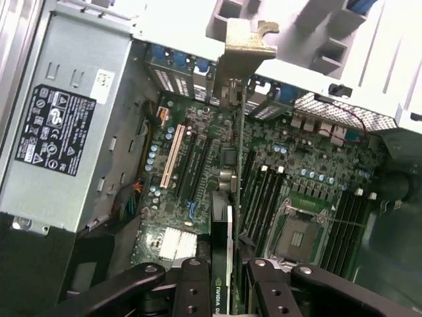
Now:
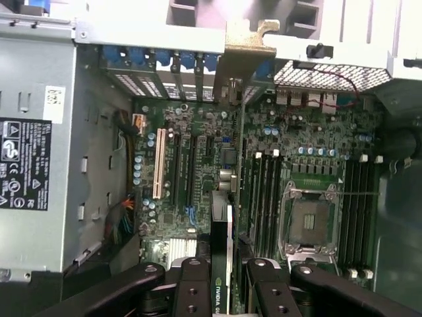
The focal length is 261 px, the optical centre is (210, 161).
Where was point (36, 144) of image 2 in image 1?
[79, 117]
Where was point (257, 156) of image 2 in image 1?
[263, 169]
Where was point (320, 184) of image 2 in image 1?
[314, 207]
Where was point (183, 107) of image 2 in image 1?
[205, 110]
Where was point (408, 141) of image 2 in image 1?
[402, 185]
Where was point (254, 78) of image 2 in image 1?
[277, 99]
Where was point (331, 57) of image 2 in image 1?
[348, 96]
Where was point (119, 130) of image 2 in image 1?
[145, 118]
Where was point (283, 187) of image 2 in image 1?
[280, 202]
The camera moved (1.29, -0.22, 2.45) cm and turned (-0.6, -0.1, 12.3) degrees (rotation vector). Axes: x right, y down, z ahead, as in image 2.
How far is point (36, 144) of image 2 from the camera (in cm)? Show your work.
Match in image 1: (79, 117)
Lens distortion: small
Without the rotation = (79, 117) rotated by (0.6, 0.1, -12.3) degrees = (73, 143)
Disparity in x = 73 - 36 = 37 px
Pixels from centre = 73 - 210 = -137 px
Depth = (focal length * move right - pixels from centre * move ahead) / disparity = (261 * 1.29 - (-137) * 2.45) / 37 = (336.69 - (-335.65)) / 37 = 672.34 / 37 = 18.2 cm
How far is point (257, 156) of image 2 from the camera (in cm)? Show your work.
Match in image 1: (263, 169)
Lens distortion: small
Without the rotation = (263, 169) rotated by (0.6, 0.1, -12.3) degrees = (264, 155)
Disparity in x = 264 - 257 = 7 px, too small to triangulate
Depth by eye: about 31.3 cm
